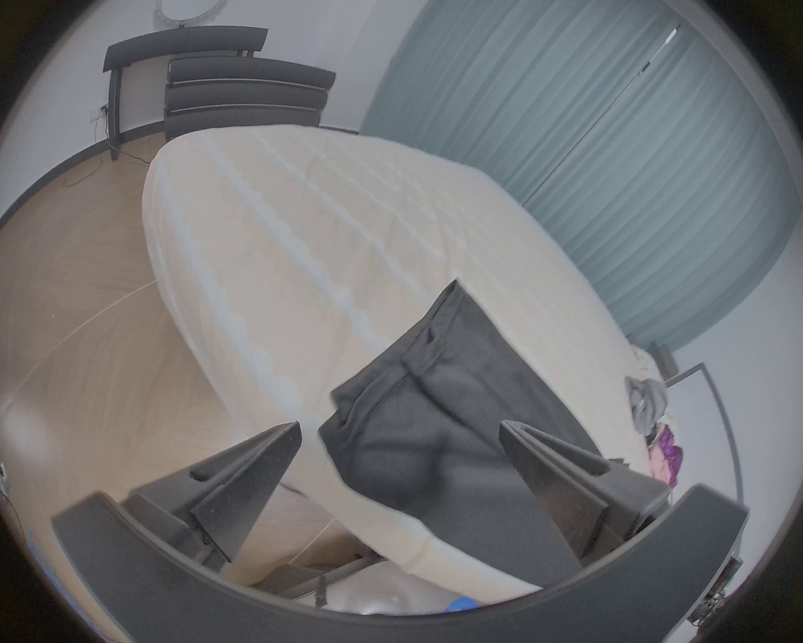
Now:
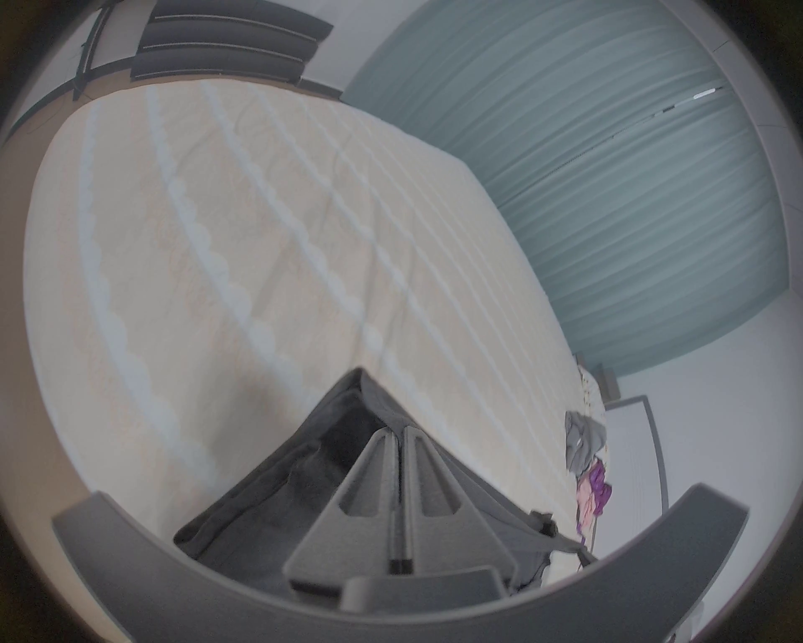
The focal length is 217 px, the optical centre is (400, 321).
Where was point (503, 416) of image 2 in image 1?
[564, 354]
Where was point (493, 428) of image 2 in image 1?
[558, 359]
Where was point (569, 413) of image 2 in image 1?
[628, 378]
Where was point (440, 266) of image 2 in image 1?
[487, 242]
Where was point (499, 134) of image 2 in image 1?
[508, 139]
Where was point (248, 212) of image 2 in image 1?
[363, 203]
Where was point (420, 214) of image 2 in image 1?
[463, 210]
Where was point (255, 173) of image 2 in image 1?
[356, 183]
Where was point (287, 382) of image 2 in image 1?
[414, 289]
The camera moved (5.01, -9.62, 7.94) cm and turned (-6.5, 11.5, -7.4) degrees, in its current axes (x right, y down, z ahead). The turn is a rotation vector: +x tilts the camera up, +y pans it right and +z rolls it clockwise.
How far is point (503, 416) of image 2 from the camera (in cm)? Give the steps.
Same point in image 1: (564, 354)
Lens distortion: too large to triangulate
Estimated depth ~ 29.6 cm
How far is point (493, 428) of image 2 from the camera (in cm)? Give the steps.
Same point in image 1: (558, 359)
Lens distortion: too large to triangulate
Estimated depth ~ 26.7 cm
